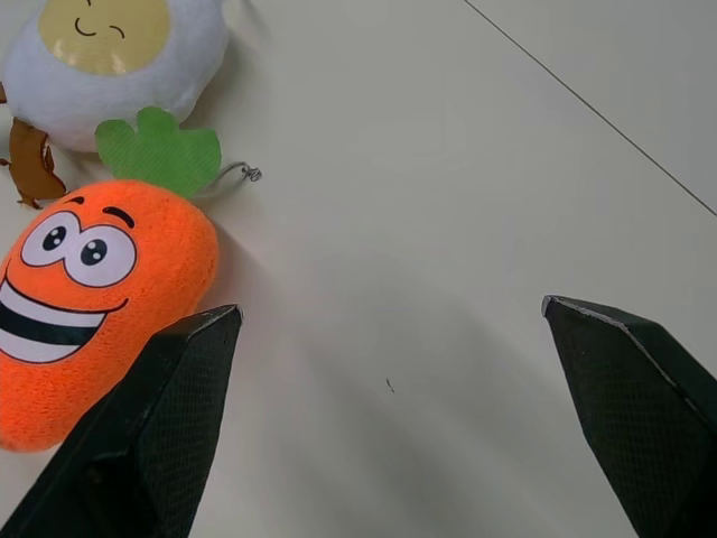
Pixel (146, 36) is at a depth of 7 inches.
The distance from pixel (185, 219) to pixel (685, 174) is 9 inches.
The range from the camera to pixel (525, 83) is 9 inches.
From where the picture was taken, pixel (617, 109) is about 9 inches away.
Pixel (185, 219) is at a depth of 6 inches.
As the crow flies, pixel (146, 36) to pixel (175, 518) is 7 inches.
